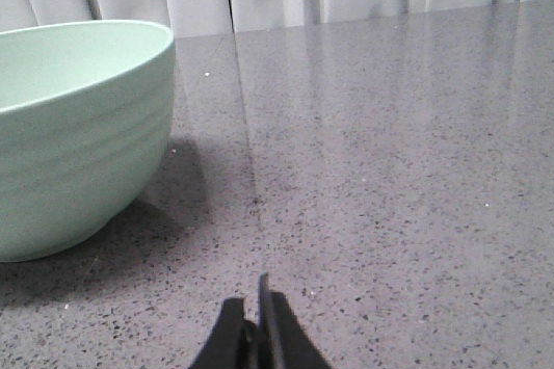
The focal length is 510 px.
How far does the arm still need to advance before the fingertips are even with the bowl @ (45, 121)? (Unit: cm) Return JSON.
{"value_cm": 10.1}
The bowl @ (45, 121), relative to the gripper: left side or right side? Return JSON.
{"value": "left"}
